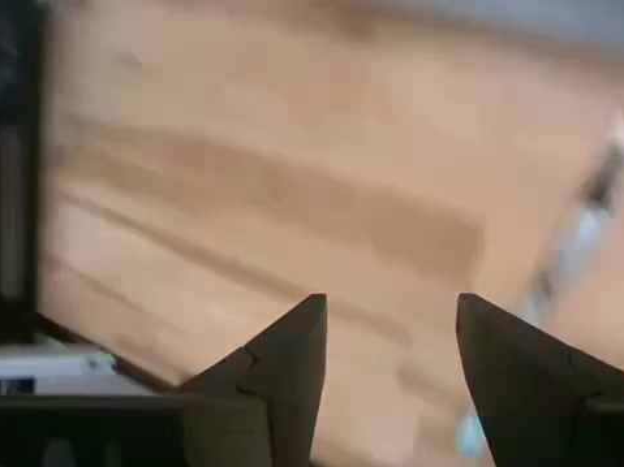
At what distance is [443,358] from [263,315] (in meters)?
0.147

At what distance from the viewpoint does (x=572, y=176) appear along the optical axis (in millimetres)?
235

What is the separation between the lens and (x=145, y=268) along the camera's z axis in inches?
15.91

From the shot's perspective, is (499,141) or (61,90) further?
(61,90)

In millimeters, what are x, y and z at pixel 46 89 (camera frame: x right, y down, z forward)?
(-248, -135, 419)

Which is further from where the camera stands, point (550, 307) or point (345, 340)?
point (345, 340)

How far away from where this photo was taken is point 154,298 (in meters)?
0.406

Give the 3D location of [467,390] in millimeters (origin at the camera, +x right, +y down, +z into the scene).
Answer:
(109, 111, 285)

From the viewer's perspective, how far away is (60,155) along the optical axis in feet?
1.404

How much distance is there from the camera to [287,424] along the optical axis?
68 millimetres

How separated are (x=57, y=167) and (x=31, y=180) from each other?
0.030 meters

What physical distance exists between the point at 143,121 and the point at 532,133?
12.05 inches

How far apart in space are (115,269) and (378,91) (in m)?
0.301

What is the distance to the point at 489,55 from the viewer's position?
245mm

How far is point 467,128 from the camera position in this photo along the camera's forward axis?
0.258 meters

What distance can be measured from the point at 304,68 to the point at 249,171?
0.287ft

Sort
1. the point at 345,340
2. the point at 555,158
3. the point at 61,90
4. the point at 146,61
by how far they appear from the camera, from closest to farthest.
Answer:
1. the point at 555,158
2. the point at 345,340
3. the point at 146,61
4. the point at 61,90

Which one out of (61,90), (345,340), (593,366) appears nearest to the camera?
(593,366)

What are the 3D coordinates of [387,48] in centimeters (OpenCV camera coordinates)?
(5.0, -12.0, 27.2)

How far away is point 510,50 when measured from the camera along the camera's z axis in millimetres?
240

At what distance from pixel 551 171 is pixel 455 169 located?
0.057 meters

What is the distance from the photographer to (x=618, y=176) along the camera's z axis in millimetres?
225
